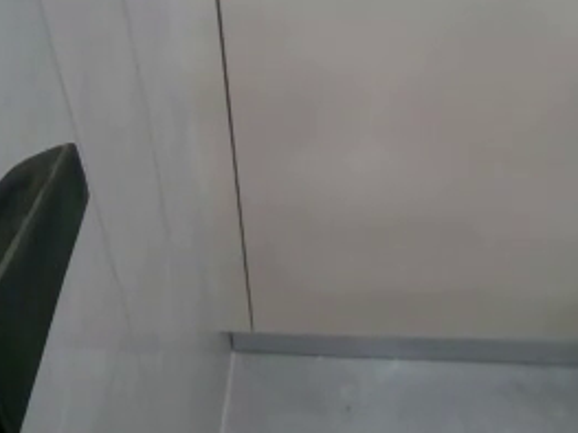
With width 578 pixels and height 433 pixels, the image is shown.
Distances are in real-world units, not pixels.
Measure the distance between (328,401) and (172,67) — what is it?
45.4 centimetres

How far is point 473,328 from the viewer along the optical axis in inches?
28.48

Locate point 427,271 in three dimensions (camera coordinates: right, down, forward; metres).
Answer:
(0.128, 0.050, 0.664)

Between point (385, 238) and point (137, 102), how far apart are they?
0.301 meters

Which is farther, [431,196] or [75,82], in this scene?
[431,196]

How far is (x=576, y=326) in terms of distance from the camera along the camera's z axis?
2.360ft

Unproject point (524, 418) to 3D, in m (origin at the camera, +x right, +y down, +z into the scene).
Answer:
(0.258, 0.221, 0.790)

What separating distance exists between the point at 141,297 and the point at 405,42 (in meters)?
0.251

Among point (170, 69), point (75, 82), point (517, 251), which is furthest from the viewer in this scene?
point (517, 251)

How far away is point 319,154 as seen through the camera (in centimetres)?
57.4

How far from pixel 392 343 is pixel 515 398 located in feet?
0.490

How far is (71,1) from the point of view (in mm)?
301

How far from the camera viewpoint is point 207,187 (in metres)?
0.601

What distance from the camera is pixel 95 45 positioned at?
1.095 ft

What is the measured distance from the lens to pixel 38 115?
0.274 m

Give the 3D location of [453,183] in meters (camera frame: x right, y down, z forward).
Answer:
(0.135, -0.028, 0.586)

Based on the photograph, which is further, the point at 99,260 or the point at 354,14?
the point at 354,14

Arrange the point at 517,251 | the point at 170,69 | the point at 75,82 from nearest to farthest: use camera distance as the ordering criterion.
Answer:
the point at 75,82 → the point at 170,69 → the point at 517,251

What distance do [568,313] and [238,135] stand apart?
380 mm

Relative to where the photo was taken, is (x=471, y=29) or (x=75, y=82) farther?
(x=471, y=29)

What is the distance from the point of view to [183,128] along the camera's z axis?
53.7cm

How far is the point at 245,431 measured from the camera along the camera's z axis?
2.543ft

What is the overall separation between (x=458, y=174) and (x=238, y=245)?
0.667 feet
